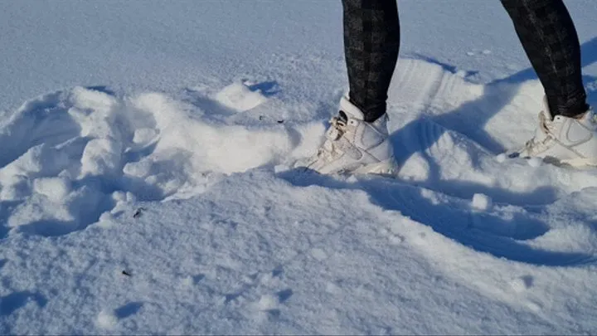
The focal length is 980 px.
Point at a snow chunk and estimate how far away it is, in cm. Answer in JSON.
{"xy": [240, 97], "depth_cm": 294.0}
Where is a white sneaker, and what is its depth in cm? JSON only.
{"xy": [354, 145], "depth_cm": 249.9}
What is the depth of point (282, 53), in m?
3.241
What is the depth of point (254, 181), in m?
2.400
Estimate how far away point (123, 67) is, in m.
3.135
